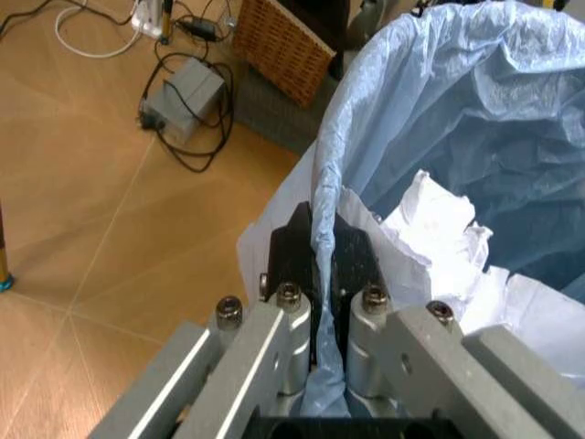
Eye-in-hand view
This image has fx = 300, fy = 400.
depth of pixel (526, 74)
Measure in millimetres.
141 mm
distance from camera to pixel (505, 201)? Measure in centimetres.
18.4 cm
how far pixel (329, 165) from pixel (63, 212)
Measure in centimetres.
75.8 cm
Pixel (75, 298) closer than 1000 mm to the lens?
yes
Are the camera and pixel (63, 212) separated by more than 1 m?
no
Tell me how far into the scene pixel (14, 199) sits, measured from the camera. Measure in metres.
0.626 m
